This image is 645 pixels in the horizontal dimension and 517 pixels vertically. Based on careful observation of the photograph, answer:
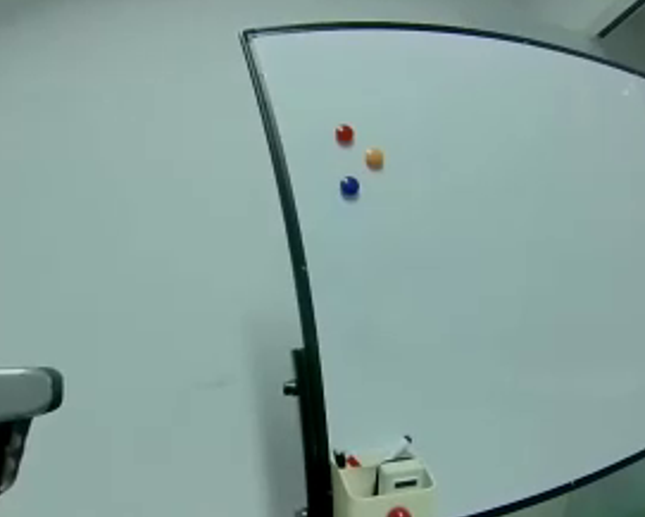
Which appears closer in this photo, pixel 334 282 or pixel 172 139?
pixel 334 282

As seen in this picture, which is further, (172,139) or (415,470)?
(172,139)

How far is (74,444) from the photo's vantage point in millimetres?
789

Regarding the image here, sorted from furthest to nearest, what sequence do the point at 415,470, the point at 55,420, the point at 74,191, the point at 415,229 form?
the point at 74,191 > the point at 55,420 > the point at 415,229 > the point at 415,470

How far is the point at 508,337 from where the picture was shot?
22.73 inches

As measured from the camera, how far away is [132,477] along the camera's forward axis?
2.702 ft

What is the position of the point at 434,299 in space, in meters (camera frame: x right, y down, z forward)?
(0.164, 0.055, 0.557)

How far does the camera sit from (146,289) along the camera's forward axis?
3.240ft

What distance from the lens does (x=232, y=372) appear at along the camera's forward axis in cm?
100.6

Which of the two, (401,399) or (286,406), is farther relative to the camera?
(286,406)

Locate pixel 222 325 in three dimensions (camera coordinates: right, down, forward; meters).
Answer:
(-0.288, 0.193, 1.033)

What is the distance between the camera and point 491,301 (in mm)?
583

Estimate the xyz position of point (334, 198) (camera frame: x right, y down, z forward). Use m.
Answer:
(0.018, -0.085, 0.552)

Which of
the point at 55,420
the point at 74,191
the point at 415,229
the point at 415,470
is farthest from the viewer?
the point at 74,191

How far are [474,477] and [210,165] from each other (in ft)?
3.535

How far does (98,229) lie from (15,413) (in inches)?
40.91

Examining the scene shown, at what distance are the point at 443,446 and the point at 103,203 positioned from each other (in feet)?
3.615

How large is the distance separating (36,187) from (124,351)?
649mm

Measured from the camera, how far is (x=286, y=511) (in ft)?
3.139

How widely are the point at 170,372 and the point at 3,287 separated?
0.630 metres

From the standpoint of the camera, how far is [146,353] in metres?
0.937

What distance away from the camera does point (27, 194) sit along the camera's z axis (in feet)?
3.080

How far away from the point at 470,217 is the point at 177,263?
2.599 ft
